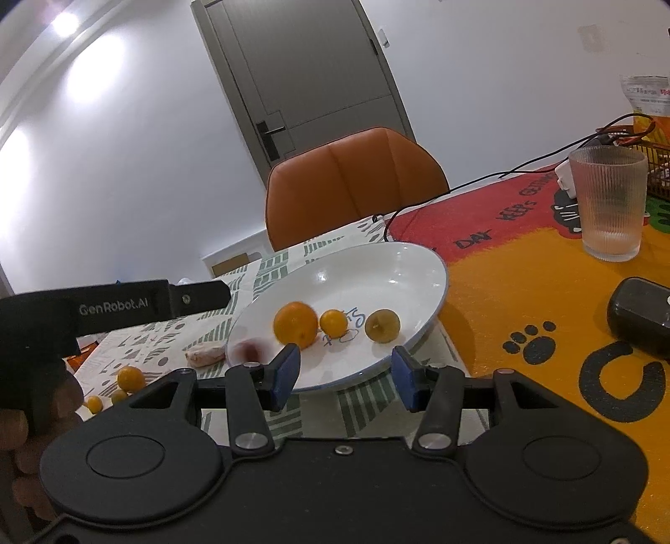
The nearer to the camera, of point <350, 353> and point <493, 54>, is point <350, 353>.
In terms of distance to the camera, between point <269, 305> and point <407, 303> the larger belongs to point <269, 305>.
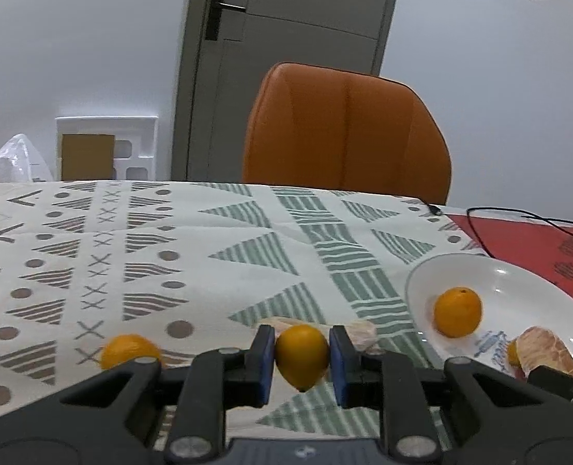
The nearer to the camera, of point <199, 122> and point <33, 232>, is point <33, 232>.
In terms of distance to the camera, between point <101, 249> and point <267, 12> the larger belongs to point <267, 12>.
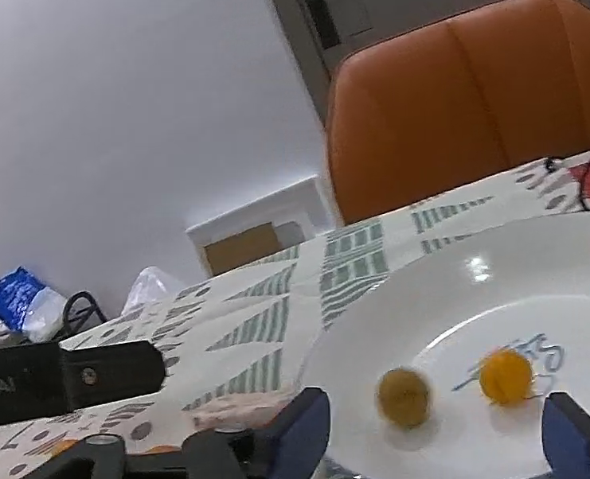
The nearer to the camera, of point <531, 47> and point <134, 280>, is point <531, 47>.
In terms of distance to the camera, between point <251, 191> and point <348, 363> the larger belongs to point <251, 191>.
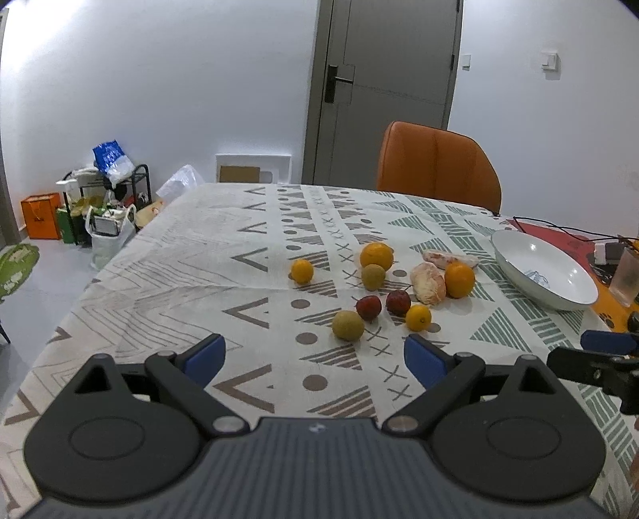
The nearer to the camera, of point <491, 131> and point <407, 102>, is point <491, 131>.
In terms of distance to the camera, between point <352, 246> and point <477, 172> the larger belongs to point <477, 172>.
